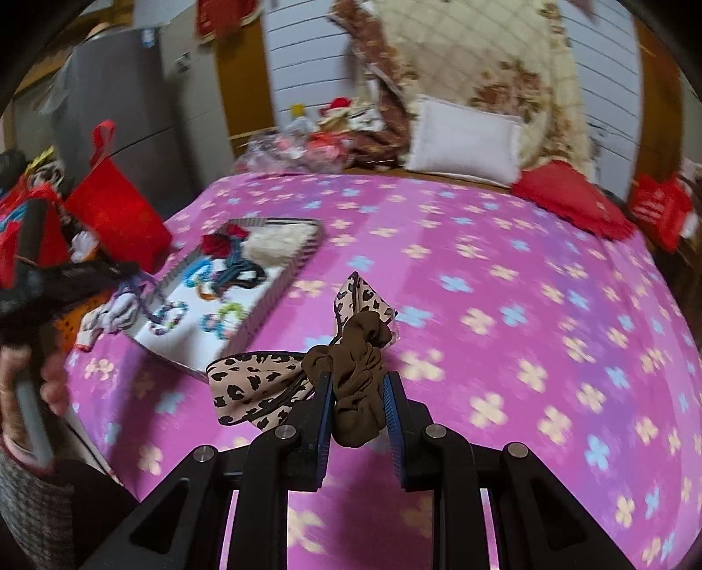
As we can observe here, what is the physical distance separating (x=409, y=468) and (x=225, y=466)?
0.054 m

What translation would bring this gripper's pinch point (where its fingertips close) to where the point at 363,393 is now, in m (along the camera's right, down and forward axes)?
(0.003, -0.002, -0.018)

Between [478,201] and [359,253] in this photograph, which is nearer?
[359,253]

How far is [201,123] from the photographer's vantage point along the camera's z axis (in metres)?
1.142

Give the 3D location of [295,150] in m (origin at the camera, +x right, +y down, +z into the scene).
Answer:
(-0.229, -0.631, 0.909)

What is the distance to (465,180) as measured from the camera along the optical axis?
2.595ft

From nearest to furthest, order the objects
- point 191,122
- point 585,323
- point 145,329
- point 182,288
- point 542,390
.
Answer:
point 542,390 → point 585,323 → point 145,329 → point 182,288 → point 191,122

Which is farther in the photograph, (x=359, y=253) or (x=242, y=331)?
(x=359, y=253)

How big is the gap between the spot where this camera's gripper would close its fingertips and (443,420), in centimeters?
15.1

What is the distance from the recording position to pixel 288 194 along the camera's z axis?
67.6 centimetres

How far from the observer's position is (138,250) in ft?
1.327

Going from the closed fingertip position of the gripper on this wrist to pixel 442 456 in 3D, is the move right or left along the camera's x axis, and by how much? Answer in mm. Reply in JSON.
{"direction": "right", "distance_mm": 24}

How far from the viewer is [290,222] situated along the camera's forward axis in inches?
18.90

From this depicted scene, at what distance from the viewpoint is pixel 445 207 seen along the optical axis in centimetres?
55.4

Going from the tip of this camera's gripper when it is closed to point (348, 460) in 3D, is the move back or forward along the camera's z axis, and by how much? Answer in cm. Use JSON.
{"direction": "forward", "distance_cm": 8.6}

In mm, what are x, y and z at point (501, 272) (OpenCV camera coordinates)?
(235, -60, 381)

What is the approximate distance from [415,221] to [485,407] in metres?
0.386

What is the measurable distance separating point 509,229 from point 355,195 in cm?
36.9

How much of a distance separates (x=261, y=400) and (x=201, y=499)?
0.085 m

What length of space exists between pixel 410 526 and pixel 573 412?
0.691 feet

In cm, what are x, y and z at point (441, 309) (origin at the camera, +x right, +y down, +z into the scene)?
(11.3, -0.2, 33.6)

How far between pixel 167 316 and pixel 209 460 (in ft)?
1.294

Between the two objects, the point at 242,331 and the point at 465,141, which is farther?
the point at 465,141

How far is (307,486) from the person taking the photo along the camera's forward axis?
0.064 metres

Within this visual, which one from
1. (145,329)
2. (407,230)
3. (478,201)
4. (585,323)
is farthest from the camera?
(478,201)

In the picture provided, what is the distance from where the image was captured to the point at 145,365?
0.298m

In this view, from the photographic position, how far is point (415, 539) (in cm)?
15.8
